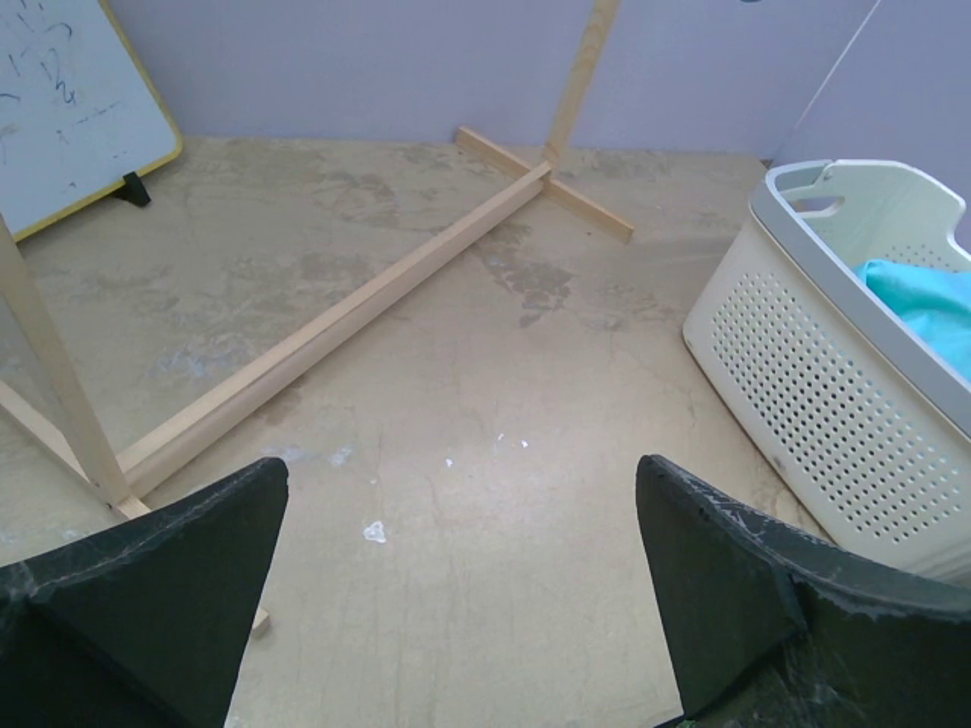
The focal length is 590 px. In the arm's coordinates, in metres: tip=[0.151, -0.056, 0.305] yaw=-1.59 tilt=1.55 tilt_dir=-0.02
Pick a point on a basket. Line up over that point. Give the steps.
Basket: pixel (854, 410)
Where the gripper would land: (367, 710)
Offset right in the picture ≈ 0.347 m
Offset up in the picture ≈ 0.202 m
Picture right, in the arm's axes = (cos(yaw), sin(yaw)) = (cos(-1.59), sin(-1.59)) = (-0.019, -1.000)
Picture up, in the arm's axes = (-sin(yaw), cos(yaw)) = (1.000, -0.019)
Move = offset right × picture right + offset up × picture up = 0.347 × (-0.019, -1.000) + 0.202 × (1.000, -0.019) = (0.195, -0.351) m
Goal = tip + move = (0.151, -0.056) + (0.195, -0.351) = (0.346, -0.407) m
Length of the move = √(0.195² + (-0.351)²) = 0.402 m
Lined up already (within 0.02 m)? 0.402 ≥ 0.02, so no
